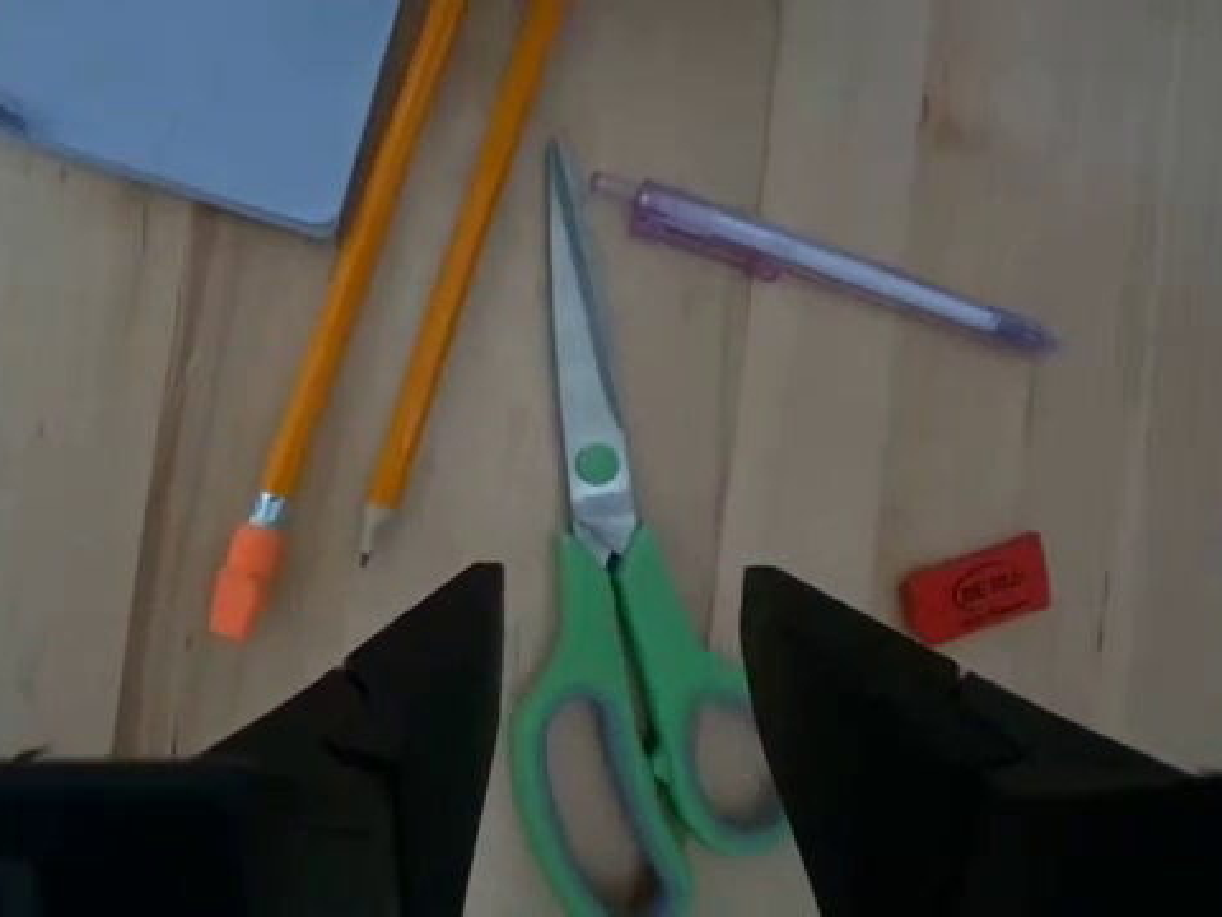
**What's the camera depth reading for the scissors?
(A) 416 mm
(B) 148 mm
(C) 294 mm
(D) 208 mm**
(D) 208 mm

**Would you mind estimating how wide the little red eraser is?
(A) 21 mm
(B) 45 mm**
(A) 21 mm

**Could you estimate how far the little red eraser is from the camera?
(A) 233 mm
(B) 101 mm
(C) 154 mm**
(A) 233 mm

**Estimate the real-world distance between the little red eraser seen at (978, 589) and the scissors seen at (622, 622).
(A) 193 mm
(B) 106 mm
(C) 352 mm
(D) 642 mm**
(B) 106 mm

